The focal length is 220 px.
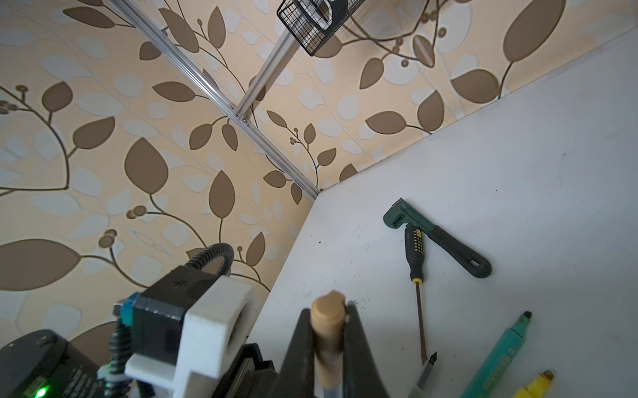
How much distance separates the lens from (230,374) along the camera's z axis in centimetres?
15.4

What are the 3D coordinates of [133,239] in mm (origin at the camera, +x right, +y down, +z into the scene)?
(-483, 109, 555)

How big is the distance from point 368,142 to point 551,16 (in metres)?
0.437

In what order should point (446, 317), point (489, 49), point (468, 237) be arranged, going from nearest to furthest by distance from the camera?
point (446, 317)
point (468, 237)
point (489, 49)

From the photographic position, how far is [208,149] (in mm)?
740

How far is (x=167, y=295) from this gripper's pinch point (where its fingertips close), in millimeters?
73

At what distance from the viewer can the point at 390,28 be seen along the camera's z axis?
0.494 m

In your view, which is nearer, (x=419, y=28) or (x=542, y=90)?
(x=542, y=90)

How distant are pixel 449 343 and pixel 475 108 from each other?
0.500 meters

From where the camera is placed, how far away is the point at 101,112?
585 mm

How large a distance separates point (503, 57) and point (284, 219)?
74.8 cm

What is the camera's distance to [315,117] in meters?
0.721

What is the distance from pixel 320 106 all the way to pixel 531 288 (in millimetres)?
612

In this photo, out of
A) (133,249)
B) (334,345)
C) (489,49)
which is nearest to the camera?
(334,345)

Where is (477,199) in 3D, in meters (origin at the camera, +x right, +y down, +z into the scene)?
(0.241, 0.010, 0.361)

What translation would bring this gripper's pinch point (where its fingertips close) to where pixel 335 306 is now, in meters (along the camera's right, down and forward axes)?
(0.004, -0.011, -0.011)

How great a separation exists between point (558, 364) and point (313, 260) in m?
0.476

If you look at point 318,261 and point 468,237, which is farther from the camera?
point 318,261

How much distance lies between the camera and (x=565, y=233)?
25.0 centimetres

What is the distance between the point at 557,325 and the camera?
21.0cm

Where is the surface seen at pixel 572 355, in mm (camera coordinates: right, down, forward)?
(212, 132, 193)

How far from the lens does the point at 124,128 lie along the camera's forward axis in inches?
23.86

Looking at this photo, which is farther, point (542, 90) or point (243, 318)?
point (542, 90)

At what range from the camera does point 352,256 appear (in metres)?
0.496

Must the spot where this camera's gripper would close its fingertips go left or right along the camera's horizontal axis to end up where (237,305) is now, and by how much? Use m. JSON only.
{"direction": "left", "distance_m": 0.041}

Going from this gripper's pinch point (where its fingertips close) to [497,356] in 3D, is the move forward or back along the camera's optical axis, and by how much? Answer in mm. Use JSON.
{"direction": "forward", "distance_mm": 123}
